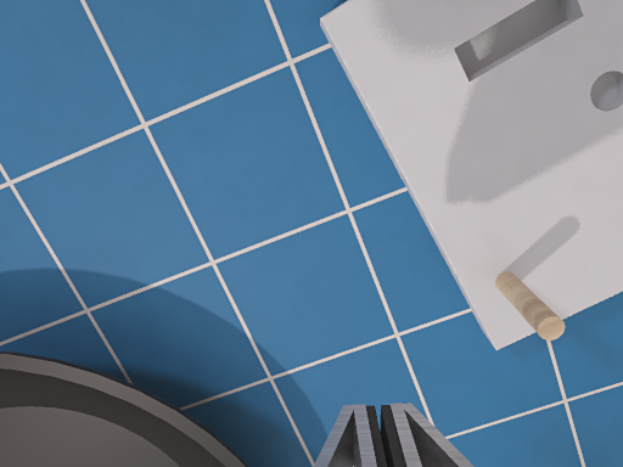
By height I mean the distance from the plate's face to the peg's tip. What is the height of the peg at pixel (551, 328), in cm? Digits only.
2.6
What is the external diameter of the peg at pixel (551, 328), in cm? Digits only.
0.6
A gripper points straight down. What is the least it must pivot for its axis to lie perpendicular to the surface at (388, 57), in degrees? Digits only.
0
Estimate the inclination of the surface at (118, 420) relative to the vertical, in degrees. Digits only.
67
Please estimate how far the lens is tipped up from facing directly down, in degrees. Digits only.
18
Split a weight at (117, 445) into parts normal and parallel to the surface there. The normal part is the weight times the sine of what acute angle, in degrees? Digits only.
90
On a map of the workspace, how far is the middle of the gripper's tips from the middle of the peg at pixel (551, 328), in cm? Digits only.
4.2
